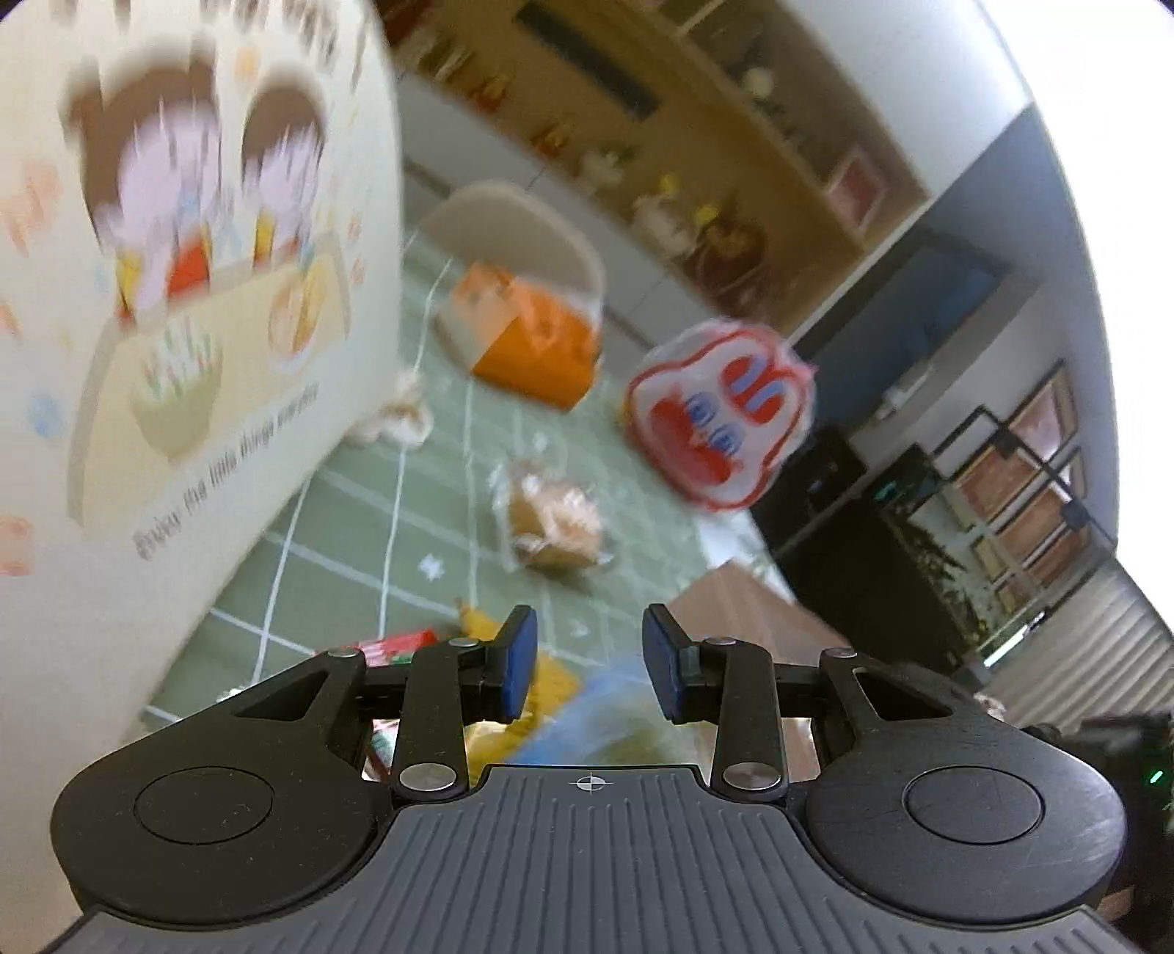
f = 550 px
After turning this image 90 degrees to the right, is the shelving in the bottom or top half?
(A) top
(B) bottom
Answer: (B)
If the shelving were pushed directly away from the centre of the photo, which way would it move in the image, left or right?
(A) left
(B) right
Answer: (B)
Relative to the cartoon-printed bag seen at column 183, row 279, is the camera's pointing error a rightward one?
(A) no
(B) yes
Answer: (B)
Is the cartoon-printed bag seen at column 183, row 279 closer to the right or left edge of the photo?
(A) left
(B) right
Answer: (A)
